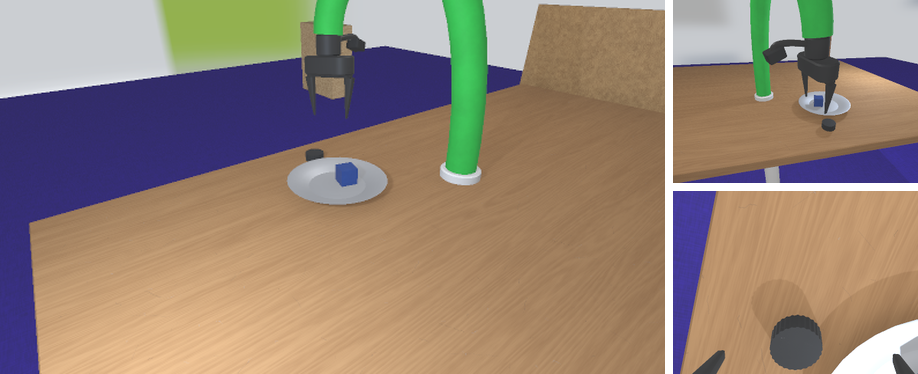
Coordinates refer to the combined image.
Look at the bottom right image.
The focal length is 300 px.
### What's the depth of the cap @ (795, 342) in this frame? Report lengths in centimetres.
about 26.6 cm

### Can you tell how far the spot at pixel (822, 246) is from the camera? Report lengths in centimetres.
about 24.8 cm

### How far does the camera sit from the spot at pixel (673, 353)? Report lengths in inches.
about 44.3 in

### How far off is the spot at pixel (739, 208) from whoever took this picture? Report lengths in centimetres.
about 23.7 cm

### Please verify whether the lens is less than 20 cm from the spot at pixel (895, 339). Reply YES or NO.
NO

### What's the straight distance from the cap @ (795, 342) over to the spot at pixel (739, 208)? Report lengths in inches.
about 4.7 in

